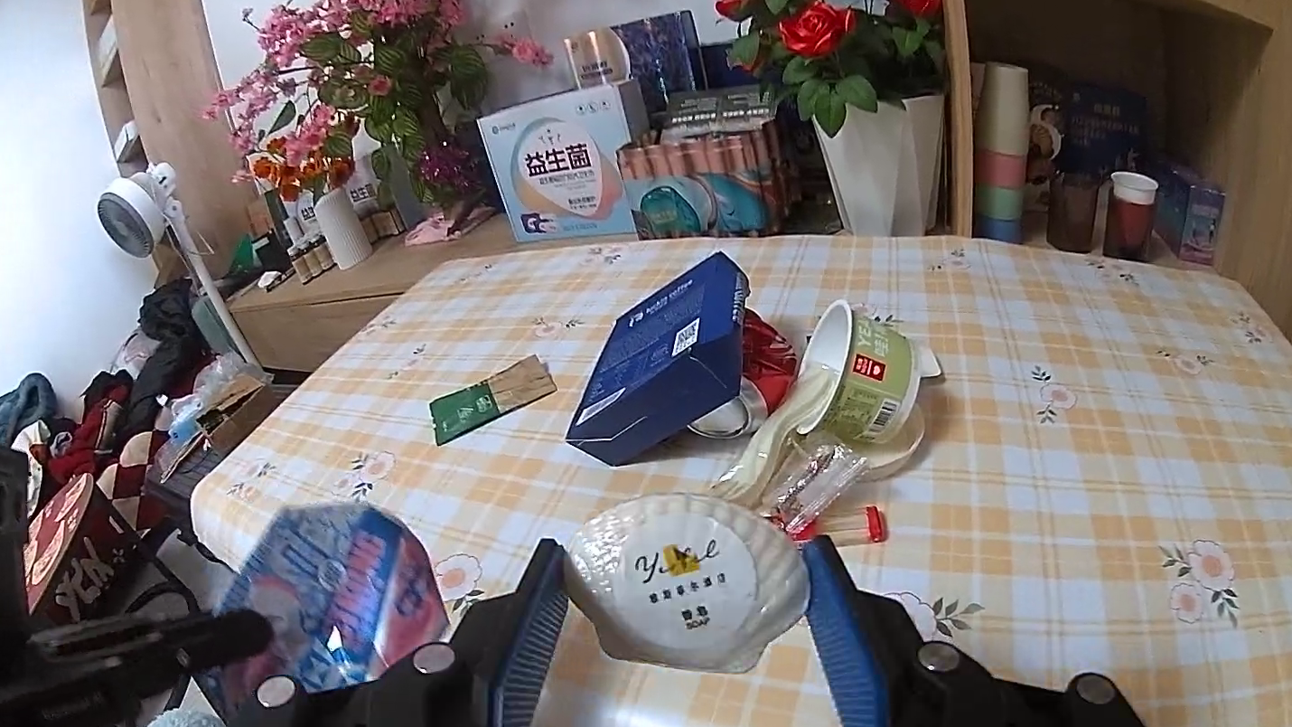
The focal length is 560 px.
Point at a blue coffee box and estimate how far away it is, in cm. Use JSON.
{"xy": [677, 380], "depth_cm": 32.6}
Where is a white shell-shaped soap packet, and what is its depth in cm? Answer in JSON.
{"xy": [682, 580], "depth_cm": 11.0}
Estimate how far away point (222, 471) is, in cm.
49.6
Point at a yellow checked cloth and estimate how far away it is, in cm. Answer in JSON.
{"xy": [1138, 494], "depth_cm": 27.1}
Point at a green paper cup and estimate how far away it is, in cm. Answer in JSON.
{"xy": [873, 363], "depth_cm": 30.5}
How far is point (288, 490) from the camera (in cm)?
44.0
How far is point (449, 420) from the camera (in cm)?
45.7
